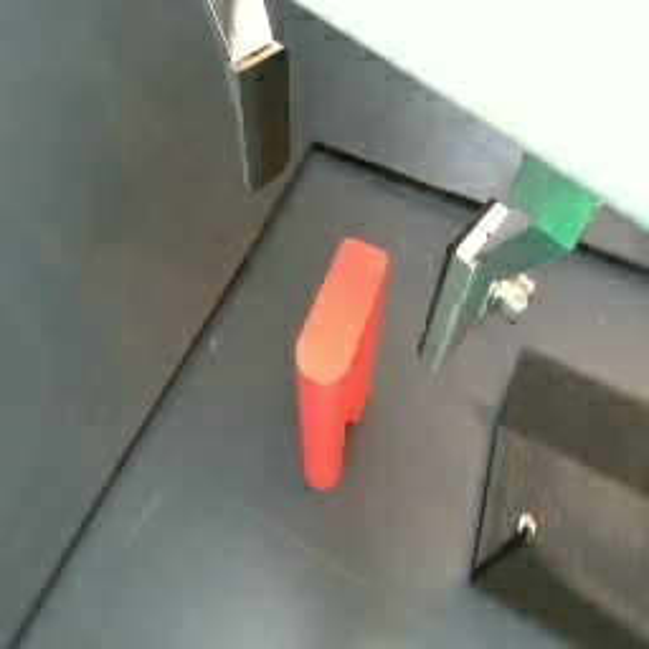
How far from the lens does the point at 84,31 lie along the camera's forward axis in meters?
0.249

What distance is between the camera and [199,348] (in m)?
0.289

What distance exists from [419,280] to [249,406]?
15.2cm

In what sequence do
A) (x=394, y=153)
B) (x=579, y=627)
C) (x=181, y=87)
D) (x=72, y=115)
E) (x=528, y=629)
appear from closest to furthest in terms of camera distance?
(x=579, y=627), (x=528, y=629), (x=72, y=115), (x=181, y=87), (x=394, y=153)

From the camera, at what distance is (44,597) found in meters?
0.217

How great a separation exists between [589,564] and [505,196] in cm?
21.5

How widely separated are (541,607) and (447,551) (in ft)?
0.164

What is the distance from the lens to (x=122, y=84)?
262mm

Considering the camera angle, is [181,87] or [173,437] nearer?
[173,437]

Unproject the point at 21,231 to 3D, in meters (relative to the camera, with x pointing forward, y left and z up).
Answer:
(0.218, 0.164, 0.040)

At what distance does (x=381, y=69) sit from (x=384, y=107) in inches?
0.99

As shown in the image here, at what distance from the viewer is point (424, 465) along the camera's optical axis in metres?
0.250

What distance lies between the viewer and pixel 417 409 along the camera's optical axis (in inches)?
10.51

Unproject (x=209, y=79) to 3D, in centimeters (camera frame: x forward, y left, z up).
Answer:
(30.7, 8.4, 14.5)

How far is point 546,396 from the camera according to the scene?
0.793ft

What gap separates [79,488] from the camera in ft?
0.748

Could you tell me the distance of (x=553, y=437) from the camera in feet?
0.799

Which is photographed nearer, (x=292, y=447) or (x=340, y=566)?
(x=340, y=566)

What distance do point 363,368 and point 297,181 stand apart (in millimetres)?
198

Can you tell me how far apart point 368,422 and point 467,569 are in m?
0.086

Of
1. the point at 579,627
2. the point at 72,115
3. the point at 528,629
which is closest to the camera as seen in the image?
the point at 579,627

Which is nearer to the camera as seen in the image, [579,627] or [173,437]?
[579,627]

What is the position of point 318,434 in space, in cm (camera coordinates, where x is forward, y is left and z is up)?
(19.6, -0.1, -4.0)
